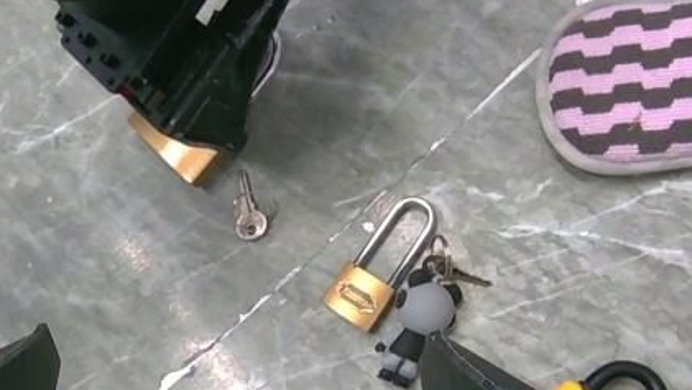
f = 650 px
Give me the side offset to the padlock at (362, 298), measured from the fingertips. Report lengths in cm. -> Around 5.7 cm to the right.
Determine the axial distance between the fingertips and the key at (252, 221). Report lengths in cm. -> That'd be 17.6 cm.
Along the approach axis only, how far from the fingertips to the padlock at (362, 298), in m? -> About 0.119 m.
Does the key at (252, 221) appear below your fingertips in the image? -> No.
